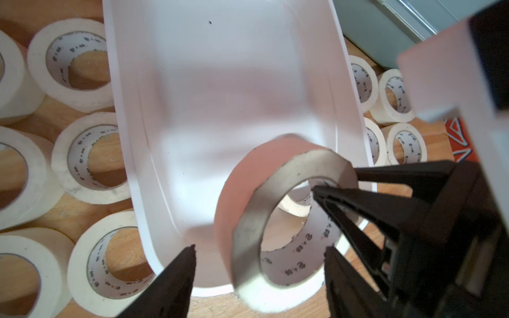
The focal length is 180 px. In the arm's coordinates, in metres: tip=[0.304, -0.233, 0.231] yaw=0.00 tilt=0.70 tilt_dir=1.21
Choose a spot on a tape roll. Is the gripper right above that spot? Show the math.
Tape roll: pixel (71, 36)
Spot straight below the gripper: (250, 247)
Error right in the picture: about -0.211 m
Error up in the picture: about 0.225 m
Picture right, in the arm's axes = (cos(yaw), sin(yaw)) = (cos(0.00), sin(0.00)) = (1.000, 0.000)
Picture up, in the arm's axes = (-sin(yaw), cos(yaw)) = (0.000, 1.000)
Move = error right * picture right + error up * picture up = -0.211 * (1.000, 0.000) + 0.225 * (0.000, 1.000) = (-0.211, 0.225) m
Target = tip + move = (0.304, -0.233) + (-0.211, 0.225) = (0.093, -0.008) m
Length of the move = sqrt((-0.211)^2 + 0.225^2) = 0.308 m
Lined up (within 0.02 m)? 0.308 >= 0.02, so no
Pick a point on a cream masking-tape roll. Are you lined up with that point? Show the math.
Cream masking-tape roll: pixel (78, 137)
Spot straight below the gripper: (250, 247)
Error right in the picture: about -0.186 m
Error up in the picture: about 0.094 m
Picture right, in the arm's axes = (cos(yaw), sin(yaw)) = (cos(0.00), sin(0.00)) = (1.000, 0.000)
Picture up, in the arm's axes = (-sin(yaw), cos(yaw)) = (0.000, 1.000)
Move = error right * picture right + error up * picture up = -0.186 * (1.000, 0.000) + 0.094 * (0.000, 1.000) = (-0.186, 0.094) m
Target = tip + move = (0.304, -0.233) + (-0.186, 0.094) = (0.118, -0.139) m
Length of the move = sqrt((-0.186)^2 + 0.094^2) = 0.208 m
Lined up (within 0.02 m)? 0.208 >= 0.02, so no
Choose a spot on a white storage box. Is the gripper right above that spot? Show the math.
White storage box: pixel (230, 74)
Spot straight below the gripper: (250, 247)
Error right in the picture: about 0.011 m, after correcting for the viewing angle (in raw pixels, the point is left of the landing spot)
Error up in the picture: about 0.223 m
Picture right, in the arm's axes = (cos(yaw), sin(yaw)) = (cos(0.00), sin(0.00)) = (1.000, 0.000)
Picture up, in the arm's axes = (-sin(yaw), cos(yaw)) = (0.000, 1.000)
Move = error right * picture right + error up * picture up = 0.011 * (1.000, 0.000) + 0.223 * (0.000, 1.000) = (0.011, 0.223) m
Target = tip + move = (0.304, -0.233) + (0.011, 0.223) = (0.315, -0.010) m
Length of the move = sqrt(0.011^2 + 0.223^2) = 0.223 m
Lined up (within 0.02 m)? 0.223 >= 0.02, so no
